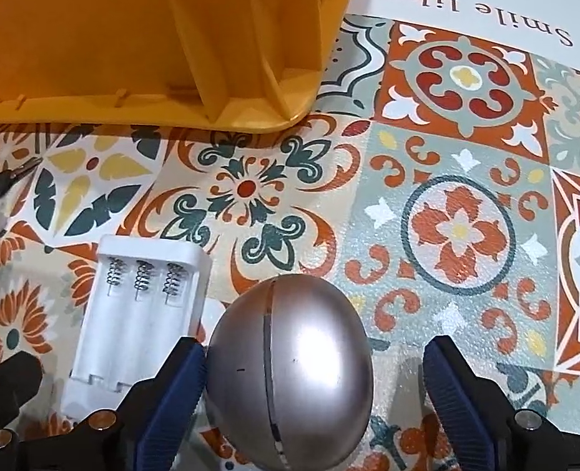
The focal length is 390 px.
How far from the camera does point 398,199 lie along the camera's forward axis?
0.16m

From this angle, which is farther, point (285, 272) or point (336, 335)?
point (285, 272)

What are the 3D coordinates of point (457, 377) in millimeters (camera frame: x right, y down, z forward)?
(44, 37, 90)

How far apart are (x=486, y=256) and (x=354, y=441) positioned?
91 millimetres

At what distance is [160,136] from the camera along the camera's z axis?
19.0 centimetres

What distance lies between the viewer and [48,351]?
142 mm

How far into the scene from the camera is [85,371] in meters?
0.13

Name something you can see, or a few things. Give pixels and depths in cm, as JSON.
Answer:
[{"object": "tabletop", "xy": [496, 189], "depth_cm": 15.5}]

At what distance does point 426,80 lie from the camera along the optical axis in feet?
0.62

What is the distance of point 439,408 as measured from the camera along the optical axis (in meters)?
0.10

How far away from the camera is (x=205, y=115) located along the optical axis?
0.17 metres

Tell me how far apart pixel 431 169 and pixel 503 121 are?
0.188 feet

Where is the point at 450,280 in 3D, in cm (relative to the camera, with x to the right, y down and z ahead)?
(6.2, 1.7, 13.9)

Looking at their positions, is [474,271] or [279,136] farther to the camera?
[279,136]

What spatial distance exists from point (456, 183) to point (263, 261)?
0.296ft

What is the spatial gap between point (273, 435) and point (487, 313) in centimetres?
9.2

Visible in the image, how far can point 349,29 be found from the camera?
21.8 centimetres

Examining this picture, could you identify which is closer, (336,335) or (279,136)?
(336,335)
